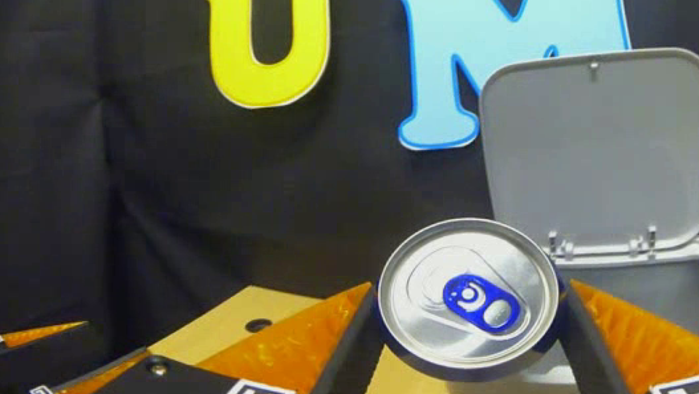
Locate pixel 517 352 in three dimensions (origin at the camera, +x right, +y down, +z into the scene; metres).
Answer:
(0.047, 0.057, 0.116)

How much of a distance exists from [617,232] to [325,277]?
0.579 m

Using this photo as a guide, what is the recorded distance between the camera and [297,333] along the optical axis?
0.121 metres

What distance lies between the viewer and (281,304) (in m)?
0.829

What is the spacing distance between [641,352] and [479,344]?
4.9 centimetres

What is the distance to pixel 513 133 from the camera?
1.001 ft

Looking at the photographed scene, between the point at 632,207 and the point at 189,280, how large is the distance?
0.942 metres

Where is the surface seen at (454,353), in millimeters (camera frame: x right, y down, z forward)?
(28, 56, 122)

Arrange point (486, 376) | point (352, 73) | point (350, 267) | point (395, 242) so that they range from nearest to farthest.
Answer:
point (486, 376), point (352, 73), point (395, 242), point (350, 267)

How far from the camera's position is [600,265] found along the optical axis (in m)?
0.314

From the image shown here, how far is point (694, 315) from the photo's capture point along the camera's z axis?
0.856 ft

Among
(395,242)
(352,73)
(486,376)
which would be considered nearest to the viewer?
(486,376)

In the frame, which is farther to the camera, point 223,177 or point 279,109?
point 223,177

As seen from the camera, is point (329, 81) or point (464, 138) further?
point (329, 81)

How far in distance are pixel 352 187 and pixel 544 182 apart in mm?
388

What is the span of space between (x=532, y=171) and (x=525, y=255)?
0.677 feet

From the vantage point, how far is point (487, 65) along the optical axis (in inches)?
19.08

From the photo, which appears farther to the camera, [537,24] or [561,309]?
[537,24]

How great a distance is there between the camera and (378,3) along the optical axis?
545 millimetres

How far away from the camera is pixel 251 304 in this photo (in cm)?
83.0

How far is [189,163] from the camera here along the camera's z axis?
0.837 meters

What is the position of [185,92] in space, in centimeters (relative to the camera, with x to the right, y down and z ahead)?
(-33.8, -21.1, 78.0)

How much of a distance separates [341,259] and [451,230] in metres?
0.622
